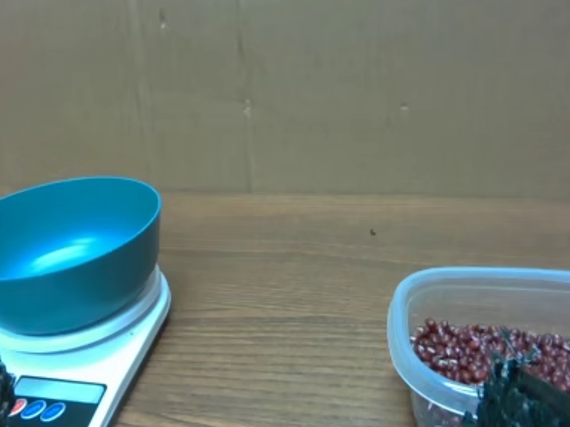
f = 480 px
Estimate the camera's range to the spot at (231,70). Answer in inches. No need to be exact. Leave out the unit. 23
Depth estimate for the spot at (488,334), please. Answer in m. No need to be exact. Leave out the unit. 0.32
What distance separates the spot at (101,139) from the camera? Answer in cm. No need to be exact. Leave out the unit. 66
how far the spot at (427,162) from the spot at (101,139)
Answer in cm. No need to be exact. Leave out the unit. 44
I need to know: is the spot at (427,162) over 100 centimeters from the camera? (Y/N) N
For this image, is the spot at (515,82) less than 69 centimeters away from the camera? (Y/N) Y
